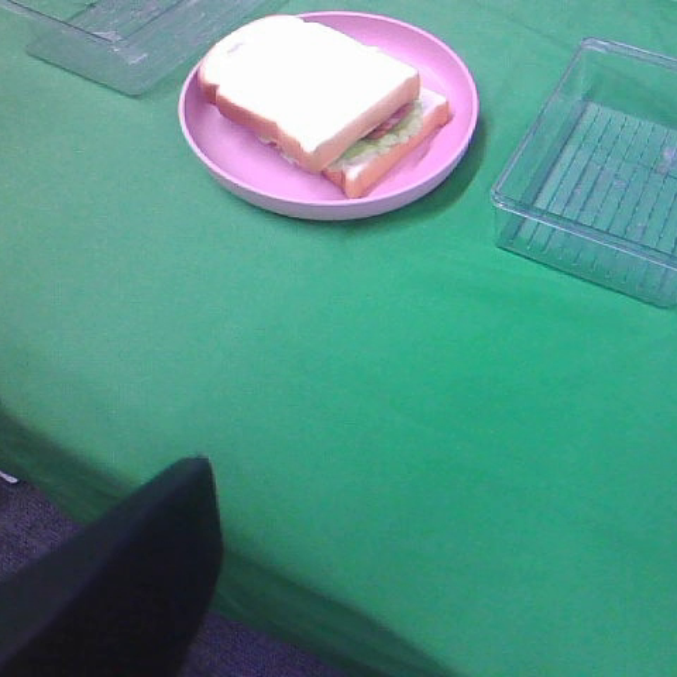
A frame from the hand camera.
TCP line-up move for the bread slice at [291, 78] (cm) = left 9.9, up 4.8
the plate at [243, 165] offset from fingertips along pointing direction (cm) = 38.8
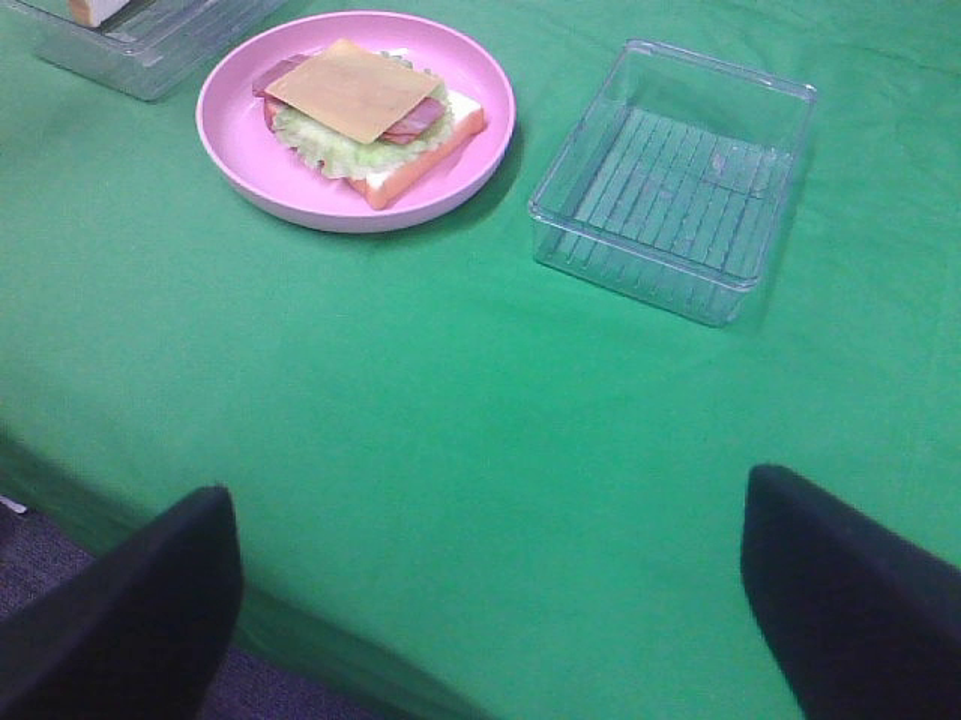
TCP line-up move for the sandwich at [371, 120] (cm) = left 6.1, up 2.7
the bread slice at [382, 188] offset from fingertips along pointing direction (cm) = 36.6
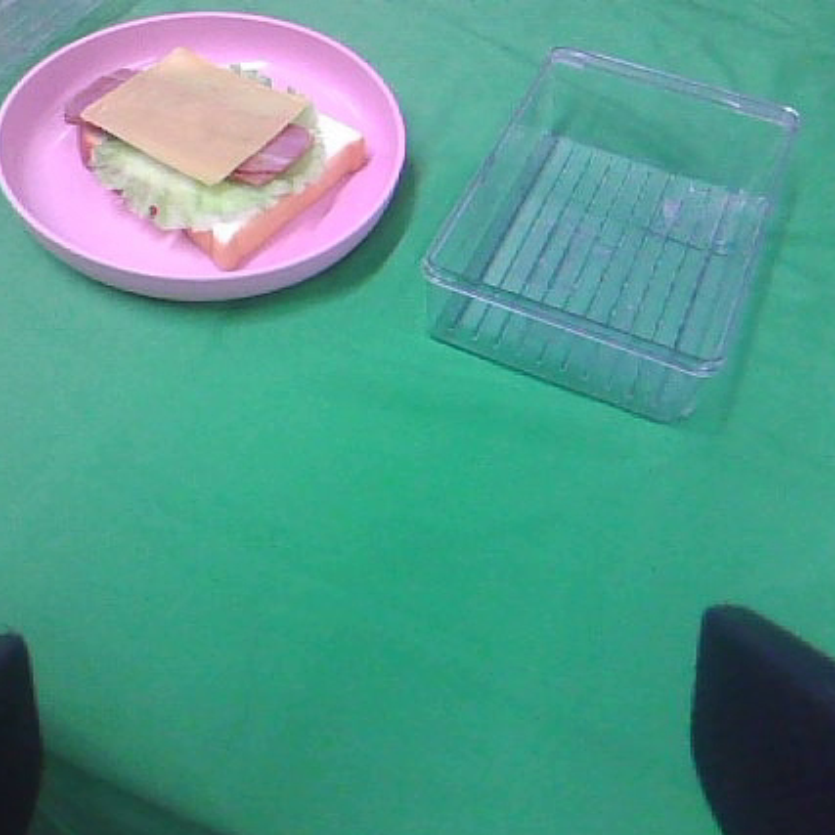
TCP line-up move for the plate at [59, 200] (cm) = left 13.7, up 0.6
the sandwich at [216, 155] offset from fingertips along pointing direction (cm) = 39.6
